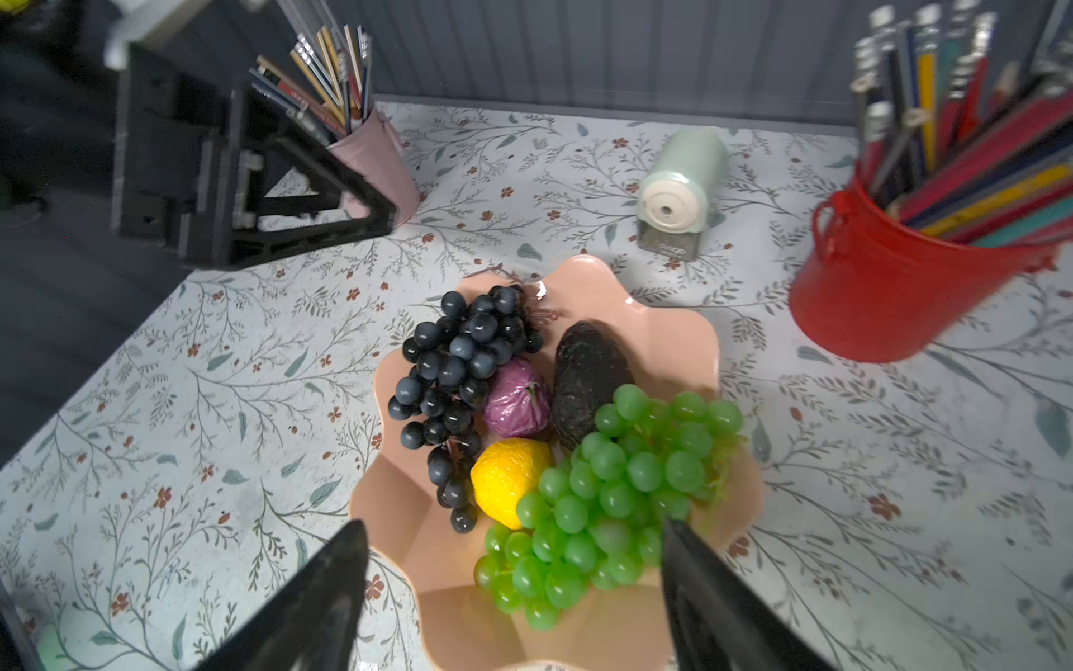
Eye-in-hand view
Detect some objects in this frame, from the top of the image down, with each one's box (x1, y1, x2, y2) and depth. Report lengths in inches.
1. pencil: [938, 0, 980, 95]; 7.5 in
2. pencil: [915, 4, 941, 173]; 7.4 in
3. pencil: [858, 101, 893, 188]; 6.5 in
4. pencil: [869, 108, 927, 207]; 6.1 in
5. pale green pencil sharpener: [637, 127, 729, 261]; 11.7 in
6. pink scalloped bowl: [349, 255, 762, 671]; 10.3 in
7. dark avocado: [551, 321, 634, 451]; 10.1 in
8. purple onion: [483, 356, 551, 438]; 10.3 in
9. green grape bunch: [473, 384, 743, 631]; 8.0 in
10. yellow lemon: [471, 438, 552, 530]; 9.4 in

